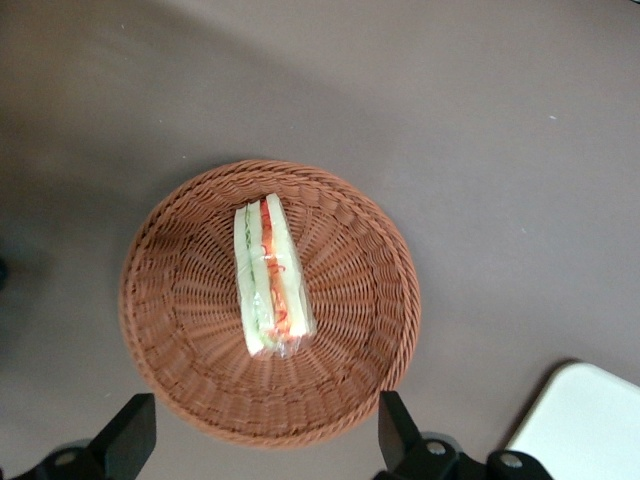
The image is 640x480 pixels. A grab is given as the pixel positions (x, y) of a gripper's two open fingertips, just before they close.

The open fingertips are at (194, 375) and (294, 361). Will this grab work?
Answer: No

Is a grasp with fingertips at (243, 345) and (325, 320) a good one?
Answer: Yes

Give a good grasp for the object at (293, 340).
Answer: [[225, 296], [325, 330]]

